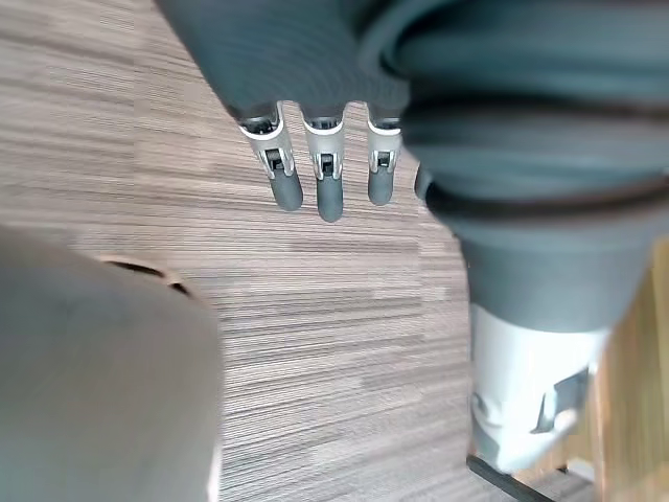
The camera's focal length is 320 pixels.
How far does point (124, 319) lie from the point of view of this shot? 138 mm
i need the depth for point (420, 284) 709 mm
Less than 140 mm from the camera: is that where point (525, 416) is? yes
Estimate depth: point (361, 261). 648 mm
